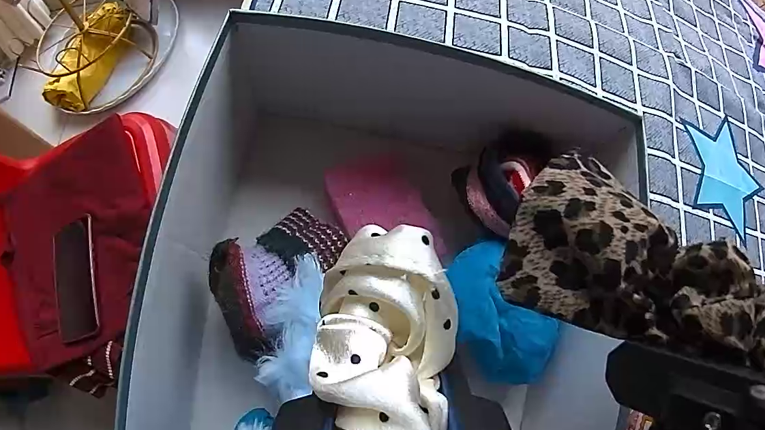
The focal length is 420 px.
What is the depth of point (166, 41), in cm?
81.6
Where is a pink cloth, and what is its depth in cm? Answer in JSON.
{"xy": [379, 198], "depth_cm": 23.6}
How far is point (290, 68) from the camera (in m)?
0.195
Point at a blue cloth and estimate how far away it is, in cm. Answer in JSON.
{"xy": [495, 314], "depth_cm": 20.5}
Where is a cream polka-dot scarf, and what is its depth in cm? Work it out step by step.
Location: (383, 375)
Opposite edges: (322, 401), (446, 411)
Size in pixels = sqrt((446 - 322)**2 + (411 - 401)**2) = 124 px
True size ~ 2.9 cm
Depth = focal length * true size / size in pixels = 420 * 2.9 / 124 = 9.8 cm
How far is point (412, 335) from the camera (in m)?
0.099
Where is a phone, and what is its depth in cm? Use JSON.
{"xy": [76, 280], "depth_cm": 44.0}
